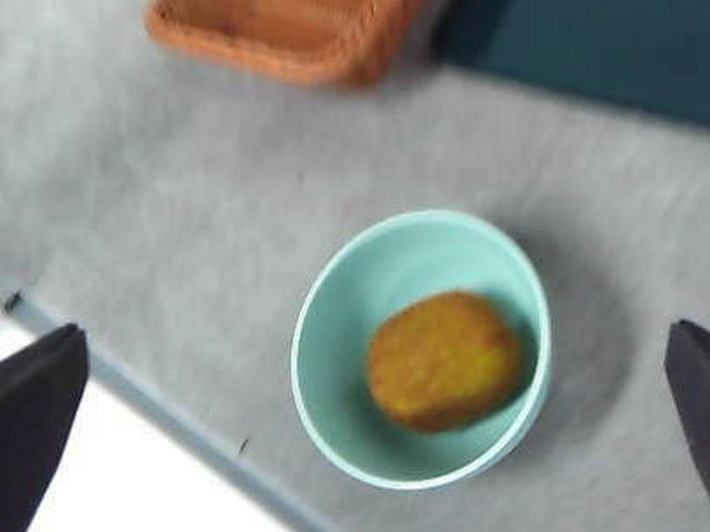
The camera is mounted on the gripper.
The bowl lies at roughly 36.6 centimetres from the camera.
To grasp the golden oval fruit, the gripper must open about 6.9 centimetres.
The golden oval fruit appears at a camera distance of 33.8 centimetres.
